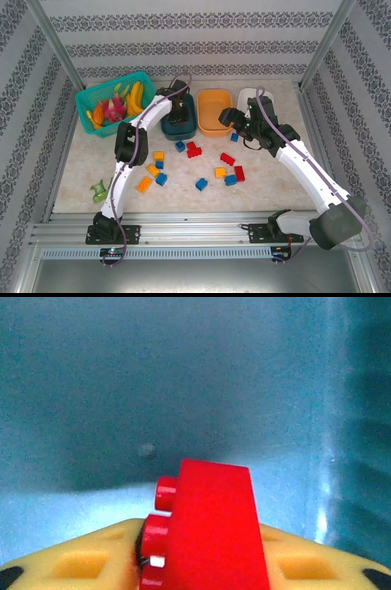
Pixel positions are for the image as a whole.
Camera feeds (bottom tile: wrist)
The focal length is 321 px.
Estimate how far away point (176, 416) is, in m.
0.105
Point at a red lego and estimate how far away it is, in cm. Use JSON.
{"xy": [211, 530], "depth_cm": 6.6}
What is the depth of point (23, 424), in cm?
9.7
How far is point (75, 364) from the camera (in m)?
0.096
